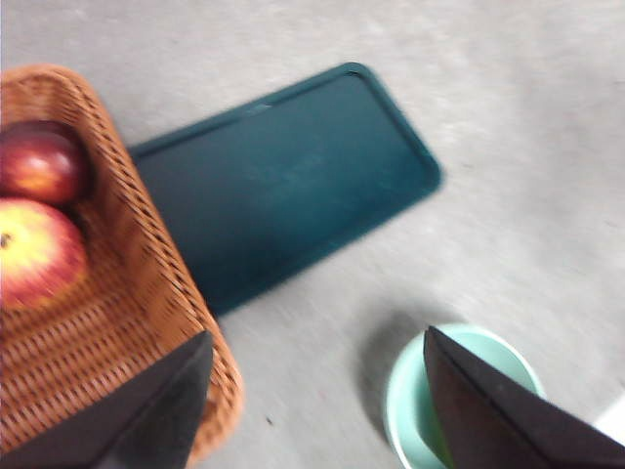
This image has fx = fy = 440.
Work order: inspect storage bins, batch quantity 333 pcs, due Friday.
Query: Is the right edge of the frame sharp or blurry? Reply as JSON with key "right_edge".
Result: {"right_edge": "blurry"}
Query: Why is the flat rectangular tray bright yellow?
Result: It's not yellow, it's dark teal.
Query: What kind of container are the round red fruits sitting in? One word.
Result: Basket
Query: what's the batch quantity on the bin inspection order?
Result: The batch quantity is 333 pcs.
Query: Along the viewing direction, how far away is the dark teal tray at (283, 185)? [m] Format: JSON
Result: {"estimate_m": 0.397}
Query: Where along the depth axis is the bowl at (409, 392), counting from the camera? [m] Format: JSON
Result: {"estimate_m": 0.358}
